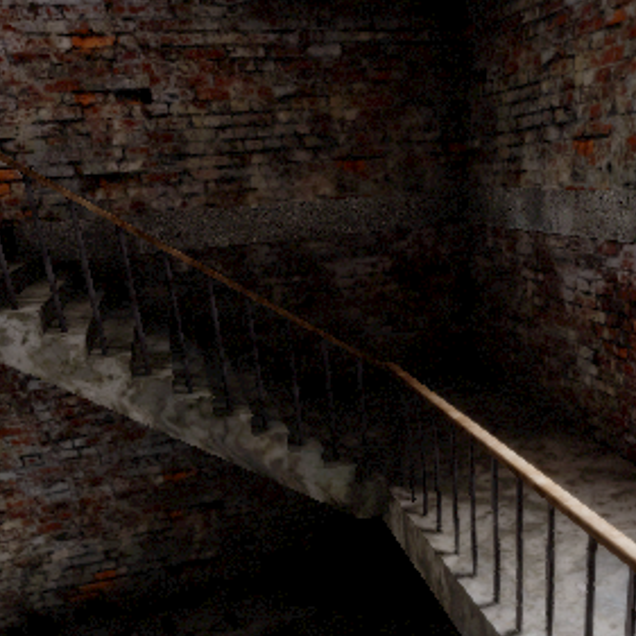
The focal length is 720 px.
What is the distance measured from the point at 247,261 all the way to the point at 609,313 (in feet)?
10.5

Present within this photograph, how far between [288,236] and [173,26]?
172cm

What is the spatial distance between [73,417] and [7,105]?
2417mm

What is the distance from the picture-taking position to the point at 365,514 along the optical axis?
15.0 feet

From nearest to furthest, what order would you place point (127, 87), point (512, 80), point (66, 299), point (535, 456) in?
point (535, 456), point (66, 299), point (512, 80), point (127, 87)

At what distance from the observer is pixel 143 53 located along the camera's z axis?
626 centimetres

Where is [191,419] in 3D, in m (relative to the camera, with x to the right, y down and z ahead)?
(-0.72, 0.62, 4.27)

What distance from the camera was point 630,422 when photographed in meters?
4.50

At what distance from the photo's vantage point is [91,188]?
6314mm

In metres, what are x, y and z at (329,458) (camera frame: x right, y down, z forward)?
(0.08, 0.93, 4.66)

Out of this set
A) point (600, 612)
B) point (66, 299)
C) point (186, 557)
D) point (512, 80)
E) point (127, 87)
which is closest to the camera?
point (600, 612)

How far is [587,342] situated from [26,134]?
446 centimetres

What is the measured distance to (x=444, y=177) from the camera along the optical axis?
684cm

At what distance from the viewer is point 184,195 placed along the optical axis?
6.45 metres

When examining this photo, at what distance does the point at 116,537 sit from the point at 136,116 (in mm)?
3605

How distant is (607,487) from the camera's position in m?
4.19

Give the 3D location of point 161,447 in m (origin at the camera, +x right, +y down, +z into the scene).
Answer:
(-1.40, 1.22, 6.71)

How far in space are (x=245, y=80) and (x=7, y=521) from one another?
4250 millimetres

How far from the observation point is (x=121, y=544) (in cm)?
676

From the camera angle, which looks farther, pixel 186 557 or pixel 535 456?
pixel 186 557

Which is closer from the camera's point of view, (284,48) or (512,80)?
(512,80)

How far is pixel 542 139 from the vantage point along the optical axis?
5.42m

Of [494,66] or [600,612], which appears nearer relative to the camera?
[600,612]
